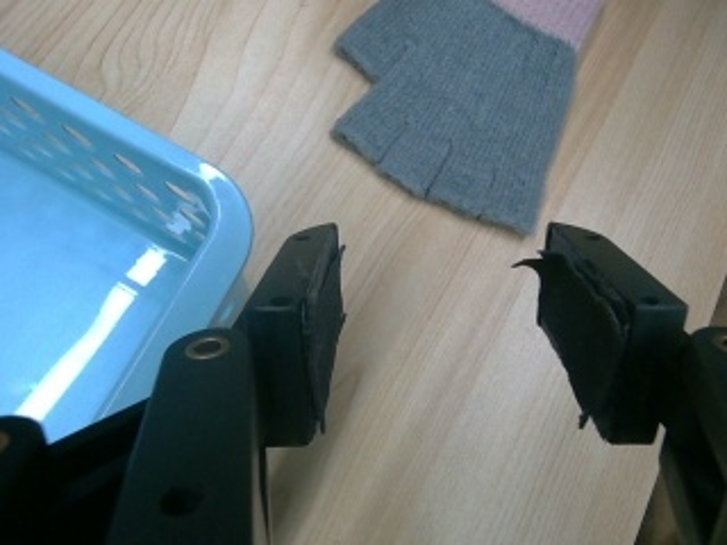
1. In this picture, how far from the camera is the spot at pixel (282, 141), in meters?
It's 0.213 m away.
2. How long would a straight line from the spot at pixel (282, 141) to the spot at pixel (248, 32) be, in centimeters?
It comes to 5.7 cm.
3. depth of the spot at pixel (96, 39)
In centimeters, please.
Looks like 22.1 cm.
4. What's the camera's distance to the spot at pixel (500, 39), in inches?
Approximately 9.2 in.
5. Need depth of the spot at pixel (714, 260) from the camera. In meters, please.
0.213 m.
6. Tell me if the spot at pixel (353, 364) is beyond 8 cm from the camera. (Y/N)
Y
